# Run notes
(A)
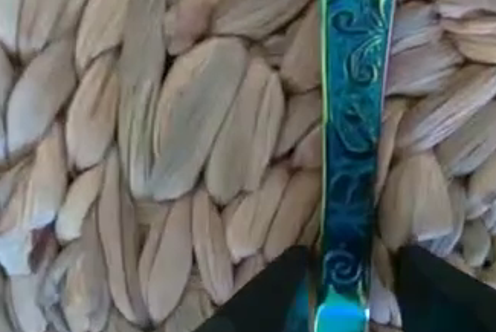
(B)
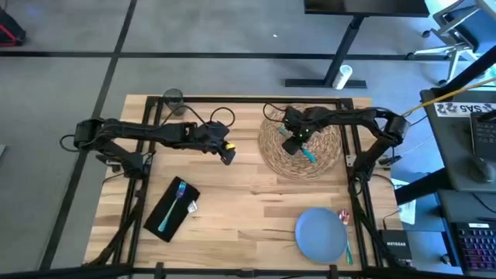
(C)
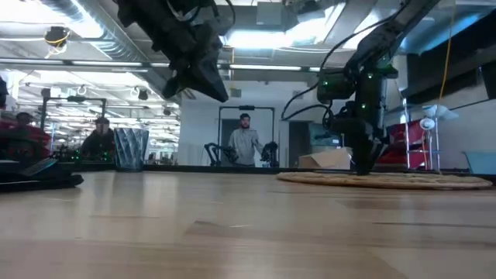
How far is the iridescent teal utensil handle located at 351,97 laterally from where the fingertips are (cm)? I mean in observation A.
Left by 0.2 centimeters

